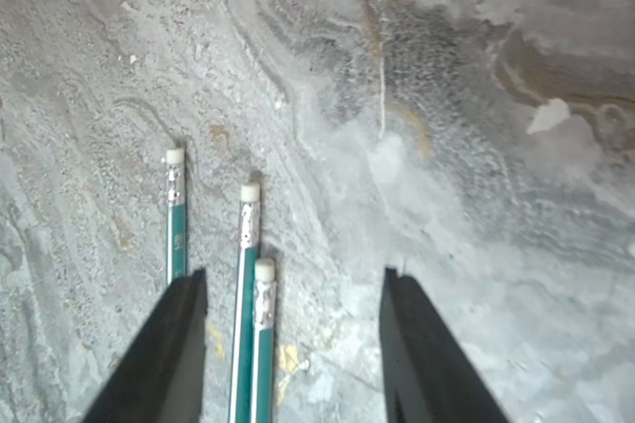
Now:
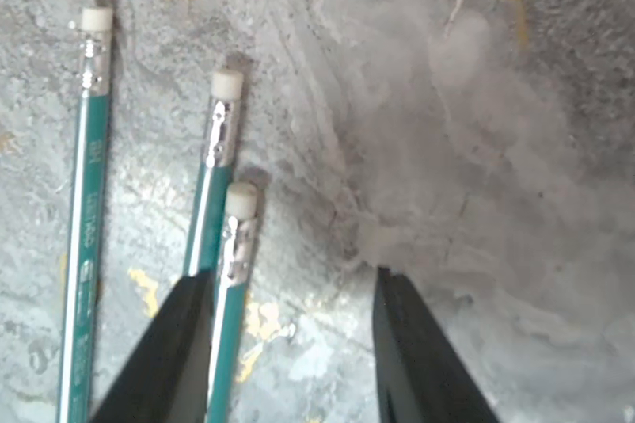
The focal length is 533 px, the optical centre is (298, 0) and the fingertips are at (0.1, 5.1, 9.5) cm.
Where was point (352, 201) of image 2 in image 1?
[334, 267]
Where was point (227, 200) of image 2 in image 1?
[255, 269]
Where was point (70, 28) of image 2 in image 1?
[162, 162]
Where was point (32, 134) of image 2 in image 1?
[144, 233]
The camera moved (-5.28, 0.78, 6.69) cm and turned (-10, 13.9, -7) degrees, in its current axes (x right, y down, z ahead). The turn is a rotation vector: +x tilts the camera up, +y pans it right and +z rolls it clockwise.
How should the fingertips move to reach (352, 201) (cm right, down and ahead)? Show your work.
Match in image 1: (334, 267)
Lens distortion: small
Corrected for the turn = (334, 267) rotated by (10, -13.9, 7) degrees = (180, 157)
Disparity in x = 180 − 352 = -172 px
Pixels from centre = 180 − 298 = -118 px
Depth = (focal length × move right − pixels from centre × move ahead) / disparity = (533 × (-5.28) − (-118) × 6.69) / (-172) = (-2814.24 − (-789.42)) / (-172) = -2024.82 / (-172) = 11.8 cm
Right of the camera ≈ 1.2 cm
Down from the camera ≈ 4.1 cm
From the fingertips = (right, down, depth) − fingertips = (1.2, 4.1, 11.8) − (0.1, 5.1, 9.5) = (1.1, -1.0, 2.3) cm
Between the fingers? no
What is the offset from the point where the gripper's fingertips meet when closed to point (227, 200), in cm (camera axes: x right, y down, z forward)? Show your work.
Match in image 1: (255, 269)
Lens distortion: small
Corrected for the turn = (255, 269) rotated by (10, -13.9, 7) degrees = (100, 157)
Disparity in x = 100 − 227 = -127 px
Pixels from centre = 100 − 298 = -198 px
Depth = (focal length × move right − pixels from centre × move ahead) / disparity = (533 × (-5.28) − (-198) × 6.69) / (-127) = (-2814.24 − (-1324.62)) / (-127) = -1489.62 / (-127) = 11.7 cm
Right of the camera ≈ -1.5 cm
Down from the camera ≈ 4.1 cm
From the fingertips = (right, down, depth) − fingertips = (-1.5, 4.1, 11.7) − (0.1, 5.1, 9.5) = (-1.6, -1.0, 2.2) cm
Between the fingers? no
